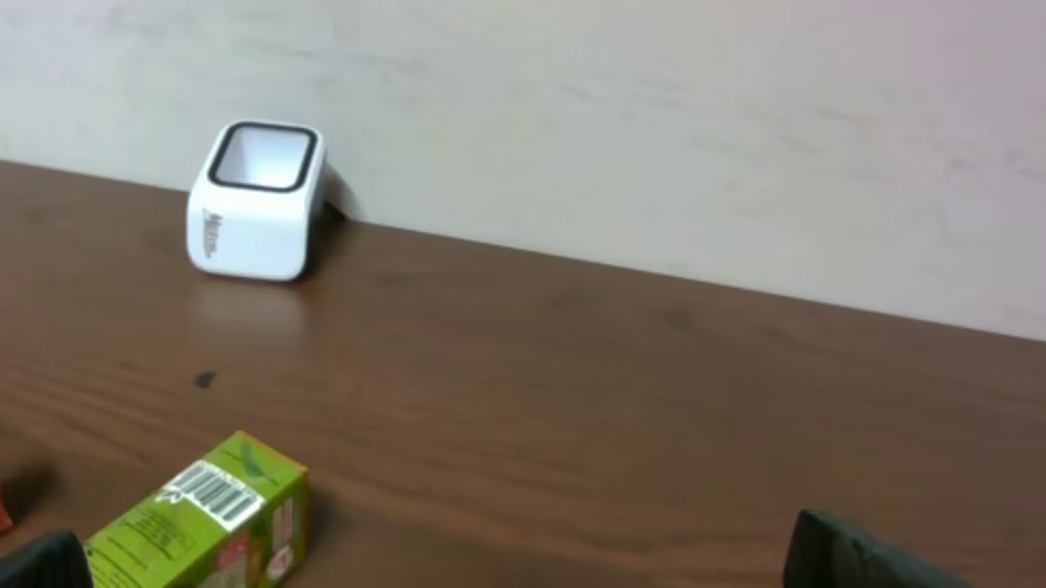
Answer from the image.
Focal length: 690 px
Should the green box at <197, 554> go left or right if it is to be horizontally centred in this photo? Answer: Right
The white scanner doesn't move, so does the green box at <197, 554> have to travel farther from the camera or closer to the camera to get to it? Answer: Farther
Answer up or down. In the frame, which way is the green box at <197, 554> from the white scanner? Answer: Down
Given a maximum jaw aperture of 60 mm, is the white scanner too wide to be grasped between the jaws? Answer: Yes
